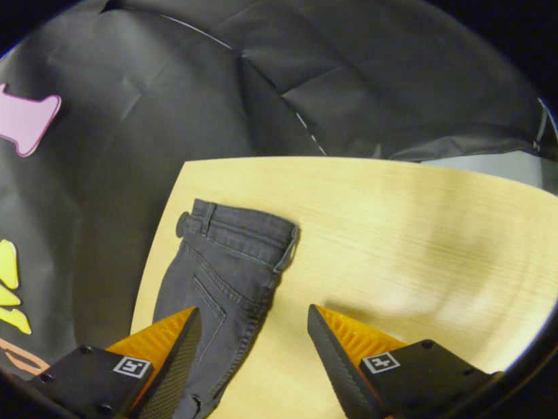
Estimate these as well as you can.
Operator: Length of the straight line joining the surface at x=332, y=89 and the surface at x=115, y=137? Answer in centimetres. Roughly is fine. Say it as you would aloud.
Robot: sixty-three centimetres
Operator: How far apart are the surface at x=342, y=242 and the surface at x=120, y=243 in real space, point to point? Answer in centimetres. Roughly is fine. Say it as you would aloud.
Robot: fifty-one centimetres
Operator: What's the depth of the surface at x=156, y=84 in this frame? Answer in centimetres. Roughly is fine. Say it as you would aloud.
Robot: forty centimetres
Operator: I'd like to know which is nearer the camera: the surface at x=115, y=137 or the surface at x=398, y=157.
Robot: the surface at x=115, y=137
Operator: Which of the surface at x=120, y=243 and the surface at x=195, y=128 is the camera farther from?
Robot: the surface at x=195, y=128
